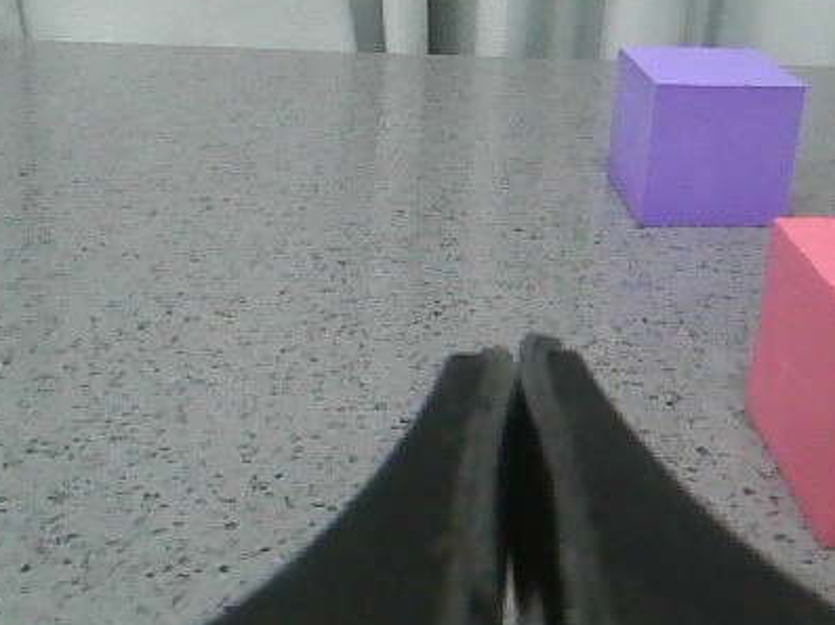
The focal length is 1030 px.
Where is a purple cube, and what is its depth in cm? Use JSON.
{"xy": [703, 116], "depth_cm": 39.8}
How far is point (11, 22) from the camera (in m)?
0.626
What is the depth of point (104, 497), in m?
0.244
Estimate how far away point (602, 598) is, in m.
0.068
